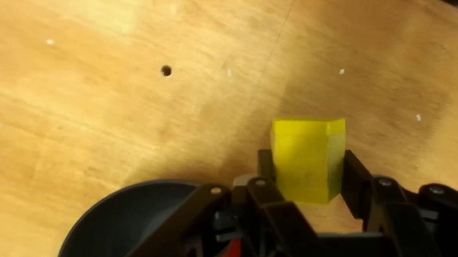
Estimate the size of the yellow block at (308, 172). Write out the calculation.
Real span ≈ 4.4 cm
Opposite edges: (308, 120), (308, 204)
Span in pixels = 204 - 120 = 84 px
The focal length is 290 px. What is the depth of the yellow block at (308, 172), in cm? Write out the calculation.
Depth = focal length · real span / span in pixels = 290 · 4.4 / 84 = 15.2 cm
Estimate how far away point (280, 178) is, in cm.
15.4
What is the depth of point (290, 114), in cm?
26.6
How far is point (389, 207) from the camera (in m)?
0.10
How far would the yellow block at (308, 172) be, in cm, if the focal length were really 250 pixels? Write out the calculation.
Depth = focal length · real span / span in pixels = 250 · 4.4 / 84 = 13.1 cm
